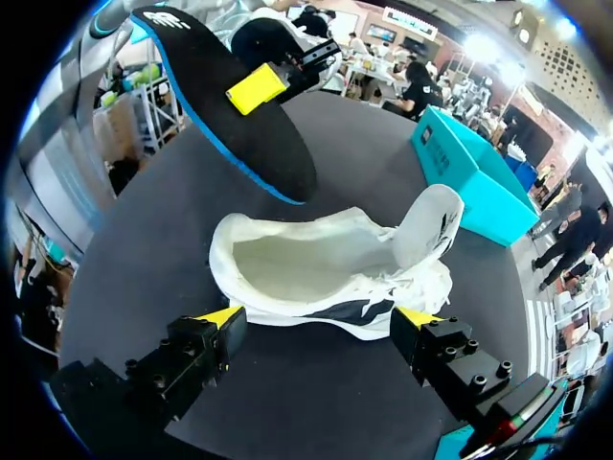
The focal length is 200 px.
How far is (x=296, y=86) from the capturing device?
6.45 inches

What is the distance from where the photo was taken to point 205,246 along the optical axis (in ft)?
0.791

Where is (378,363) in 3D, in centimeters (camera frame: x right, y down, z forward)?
(7.1, 15.5, 20.2)

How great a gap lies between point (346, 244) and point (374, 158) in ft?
1.092

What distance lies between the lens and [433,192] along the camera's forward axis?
0.430 ft

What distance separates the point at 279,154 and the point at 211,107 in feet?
0.188

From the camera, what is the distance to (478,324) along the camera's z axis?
0.249m

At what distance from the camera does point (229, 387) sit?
15.6 centimetres

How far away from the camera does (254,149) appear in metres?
0.105

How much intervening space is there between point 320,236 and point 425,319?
122 mm

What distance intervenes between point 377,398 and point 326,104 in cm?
77.0

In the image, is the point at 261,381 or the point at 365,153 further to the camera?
the point at 365,153

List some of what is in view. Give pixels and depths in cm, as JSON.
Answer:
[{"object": "insole", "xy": [213, 84], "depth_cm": 8.1}]

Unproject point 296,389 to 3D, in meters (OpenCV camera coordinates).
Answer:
(-0.026, 0.167, 0.171)

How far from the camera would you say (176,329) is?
6.0 cm

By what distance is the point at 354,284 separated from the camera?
13.6cm

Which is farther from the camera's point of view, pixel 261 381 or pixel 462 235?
pixel 462 235

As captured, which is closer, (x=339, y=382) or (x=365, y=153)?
(x=339, y=382)
